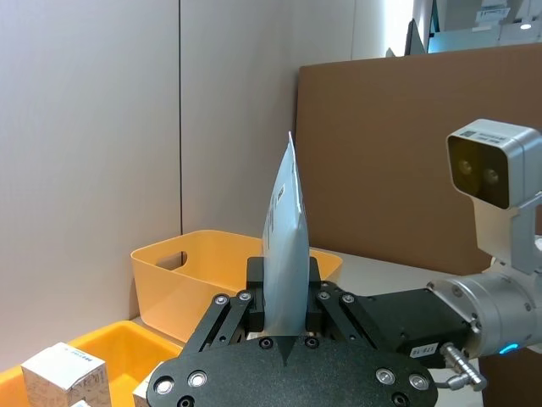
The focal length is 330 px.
From the viewpoint of this photo, the spot at (378, 80) is 820 mm away.
The picture puts the spot at (55, 167) at a depth of 410 mm.
Comparing the spot at (491, 160) with the spot at (34, 320), the nearer to the camera is the spot at (491, 160).
The spot at (55, 167) lies at a distance from the spot at (378, 80) of about 724 mm.
Checking the spot at (524, 220) against the spot at (141, 235), the farther from the camera turns out to be the spot at (141, 235).
From the look of it, the spot at (378, 16) is 1576 mm from the camera.
The spot at (491, 160) and the spot at (378, 16) sit about 1697 mm from each other.
